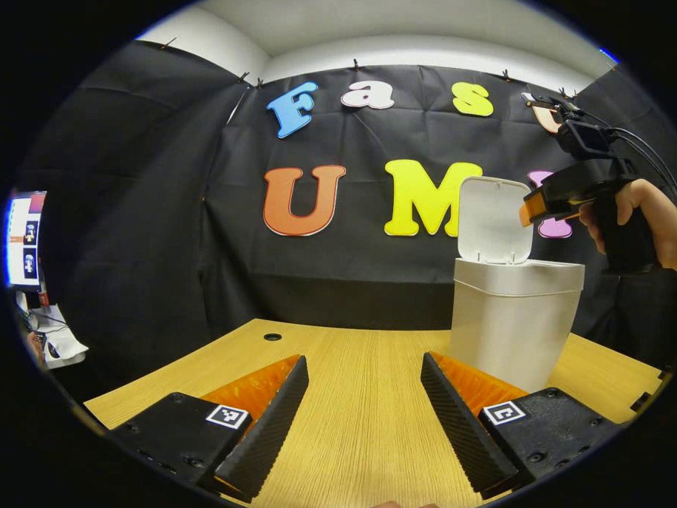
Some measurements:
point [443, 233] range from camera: 67.3 centimeters
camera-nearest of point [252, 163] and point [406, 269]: Point [406, 269]
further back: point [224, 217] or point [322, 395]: Point [224, 217]
